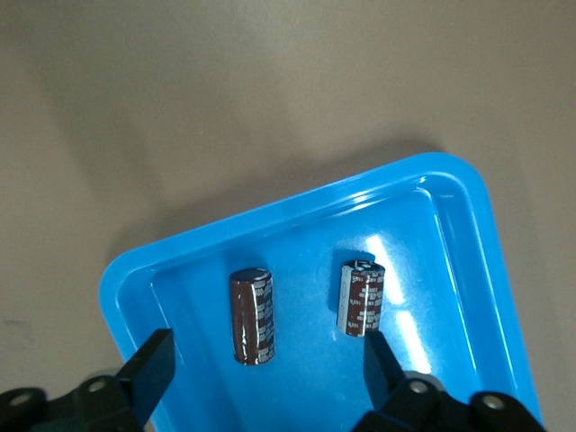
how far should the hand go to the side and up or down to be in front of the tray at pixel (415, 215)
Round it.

The move is 10 centimeters right and 6 centimeters up.

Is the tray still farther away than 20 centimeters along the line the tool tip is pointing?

no

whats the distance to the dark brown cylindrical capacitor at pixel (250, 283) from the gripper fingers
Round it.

That's about 7 centimeters.

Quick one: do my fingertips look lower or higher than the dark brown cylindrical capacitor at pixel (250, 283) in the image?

In the image, the fingertips appear lower than the dark brown cylindrical capacitor at pixel (250, 283).

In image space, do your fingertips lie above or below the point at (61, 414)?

The fingertips appear above the point at (61, 414) in the camera image.

